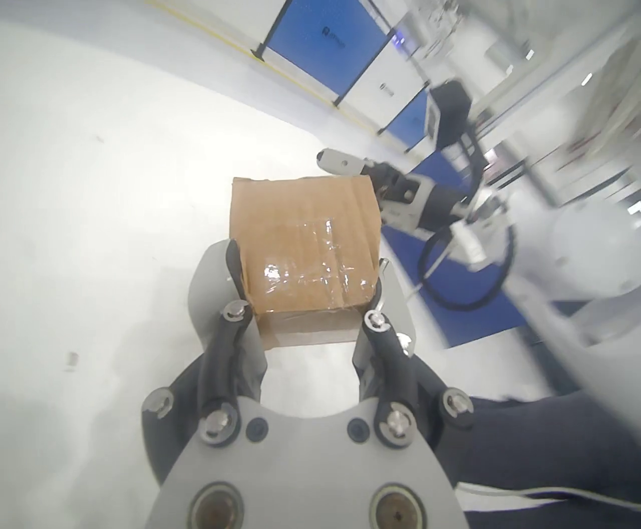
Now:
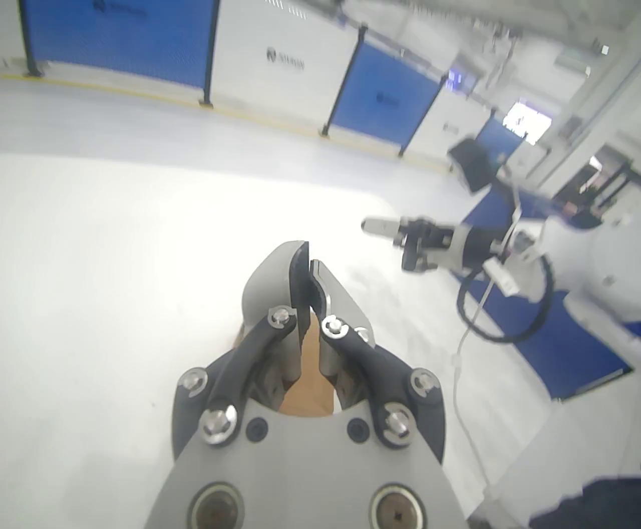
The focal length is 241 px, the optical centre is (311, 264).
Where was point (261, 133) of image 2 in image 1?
[179, 30]
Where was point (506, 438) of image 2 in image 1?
hidden
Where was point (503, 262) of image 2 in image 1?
[469, 227]
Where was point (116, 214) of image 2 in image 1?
out of view
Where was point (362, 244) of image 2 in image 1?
hidden
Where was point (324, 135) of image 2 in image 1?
[258, 57]
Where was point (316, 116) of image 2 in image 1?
[251, 32]
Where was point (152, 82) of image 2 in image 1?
out of view
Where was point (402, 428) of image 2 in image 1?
on the gripper
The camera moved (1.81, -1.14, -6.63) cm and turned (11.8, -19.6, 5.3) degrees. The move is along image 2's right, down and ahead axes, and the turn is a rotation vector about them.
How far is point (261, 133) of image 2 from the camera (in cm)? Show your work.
In image 1: (179, 30)
Lens distortion: too large to triangulate
Estimated depth ≈ 250.5 cm
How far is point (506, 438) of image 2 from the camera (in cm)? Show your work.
In image 1: hidden, so can't triangulate
Estimated depth ≈ 28.9 cm
